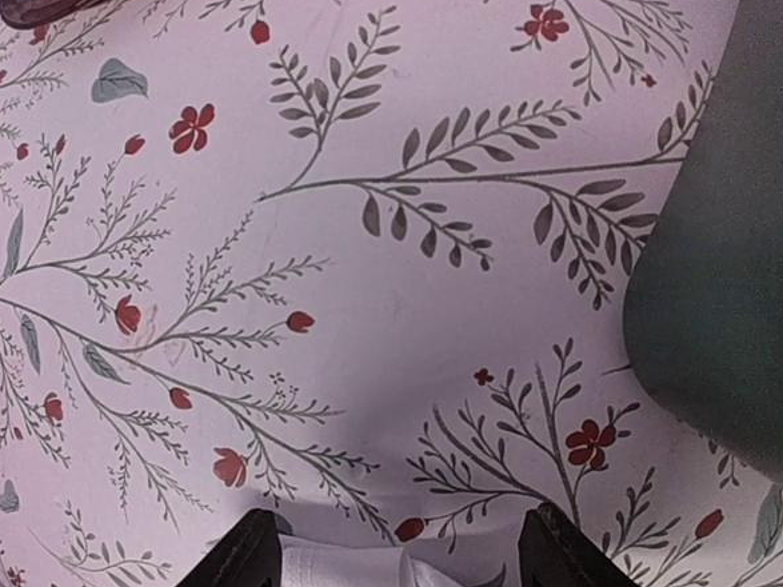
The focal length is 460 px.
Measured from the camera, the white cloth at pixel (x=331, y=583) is 10 centimetres away.
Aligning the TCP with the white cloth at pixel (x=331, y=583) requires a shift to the left.
